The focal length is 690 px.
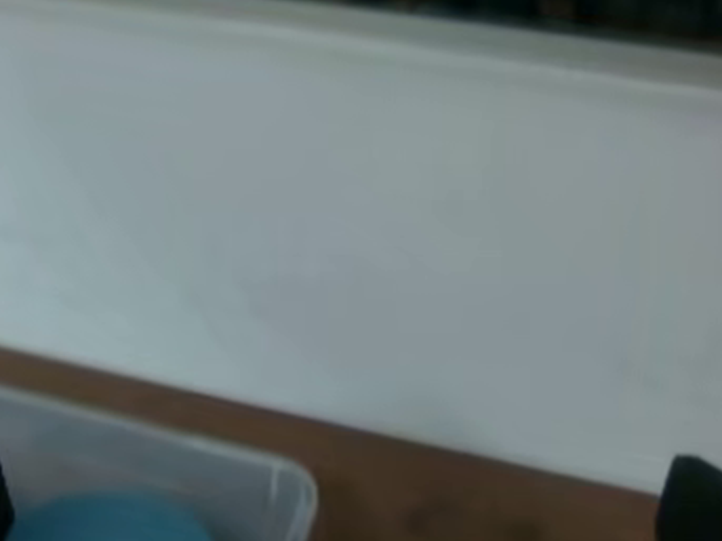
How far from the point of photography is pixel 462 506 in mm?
605

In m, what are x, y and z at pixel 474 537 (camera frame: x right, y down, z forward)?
(0.094, 0.223, 0.579)

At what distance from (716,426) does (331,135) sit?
0.406 m

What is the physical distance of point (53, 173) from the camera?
582 millimetres

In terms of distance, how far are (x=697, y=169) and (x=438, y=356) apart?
0.253 meters

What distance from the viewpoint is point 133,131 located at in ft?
1.794

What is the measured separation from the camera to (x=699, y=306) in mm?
541

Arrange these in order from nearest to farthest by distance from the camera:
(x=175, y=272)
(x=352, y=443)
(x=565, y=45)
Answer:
(x=565, y=45) → (x=175, y=272) → (x=352, y=443)

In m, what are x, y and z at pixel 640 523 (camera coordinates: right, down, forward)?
(0.243, 0.220, 0.611)

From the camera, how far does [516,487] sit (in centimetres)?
63.1

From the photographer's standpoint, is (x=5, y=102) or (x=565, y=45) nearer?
(x=565, y=45)

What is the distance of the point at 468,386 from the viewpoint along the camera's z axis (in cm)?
62.1

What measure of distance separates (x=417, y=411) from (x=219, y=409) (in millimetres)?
194

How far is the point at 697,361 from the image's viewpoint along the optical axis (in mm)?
566

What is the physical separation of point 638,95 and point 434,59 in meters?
0.140

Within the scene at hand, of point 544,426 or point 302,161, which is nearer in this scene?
point 302,161

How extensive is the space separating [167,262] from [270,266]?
9.7 cm

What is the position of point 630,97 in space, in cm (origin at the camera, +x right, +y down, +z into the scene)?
(18.3, -11.8, 47.2)

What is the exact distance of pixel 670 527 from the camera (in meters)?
0.094

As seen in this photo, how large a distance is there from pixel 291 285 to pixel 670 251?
0.992ft

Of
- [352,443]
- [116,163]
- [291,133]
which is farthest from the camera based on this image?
[352,443]

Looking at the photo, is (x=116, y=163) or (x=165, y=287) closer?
(x=116, y=163)

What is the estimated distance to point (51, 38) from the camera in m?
0.519
